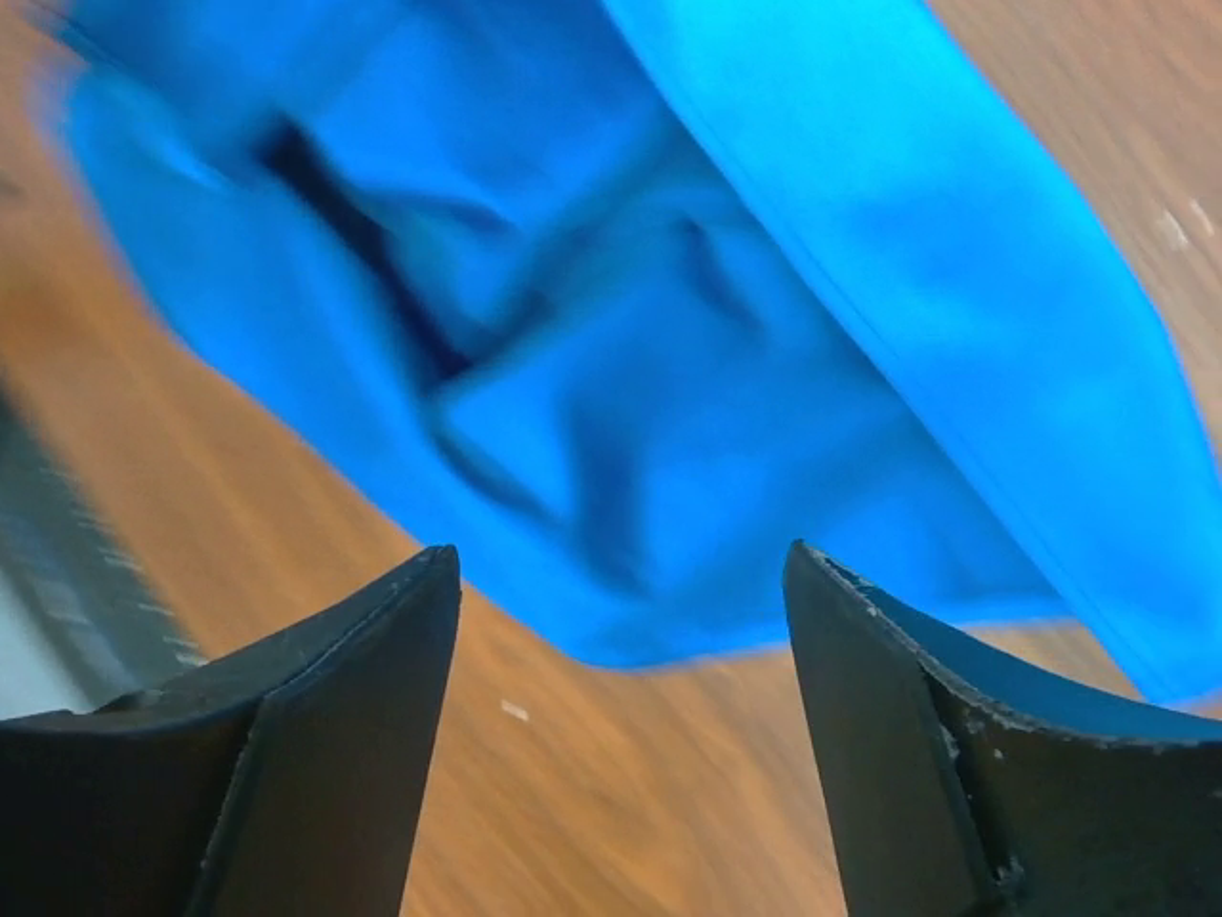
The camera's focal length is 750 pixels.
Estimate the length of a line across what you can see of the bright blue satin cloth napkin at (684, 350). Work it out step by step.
True size ≈ 34.4 cm
Opposite edges: (195, 350), (1171, 350)
Size in pixels = 1171 - 195 = 976 px
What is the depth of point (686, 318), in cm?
23.8
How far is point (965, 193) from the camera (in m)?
0.206
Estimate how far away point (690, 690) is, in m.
0.291
